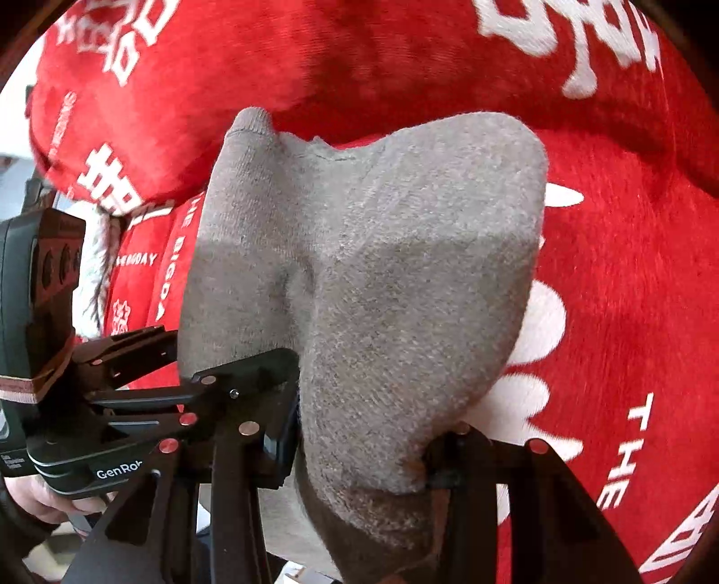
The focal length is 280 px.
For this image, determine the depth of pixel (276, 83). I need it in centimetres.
16.2 centimetres
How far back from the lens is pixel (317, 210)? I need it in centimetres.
14.7 centimetres
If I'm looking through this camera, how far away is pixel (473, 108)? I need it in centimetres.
15.7 centimetres
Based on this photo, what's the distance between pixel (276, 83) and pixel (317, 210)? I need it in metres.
0.133 metres
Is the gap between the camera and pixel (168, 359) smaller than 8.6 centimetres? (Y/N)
N
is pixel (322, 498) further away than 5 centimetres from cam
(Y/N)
Y
